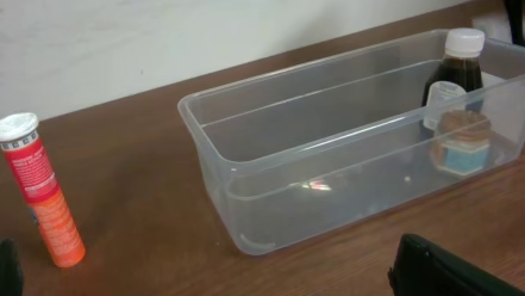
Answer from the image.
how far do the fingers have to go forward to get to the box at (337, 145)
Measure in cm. Approximately 17.1 centimeters.
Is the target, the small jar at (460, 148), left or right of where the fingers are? From what I can see, right.
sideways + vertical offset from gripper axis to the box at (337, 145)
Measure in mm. The sideways and vertical offset from the gripper's axis to the box at (337, 145) is 91 millimeters to the right and 66 millimeters down.
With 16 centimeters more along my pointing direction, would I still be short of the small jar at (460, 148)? yes
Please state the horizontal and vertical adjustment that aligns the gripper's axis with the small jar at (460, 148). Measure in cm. Go 21.9 centimeters to the right and 9.8 centimeters down.
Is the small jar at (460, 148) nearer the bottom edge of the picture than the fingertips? No.
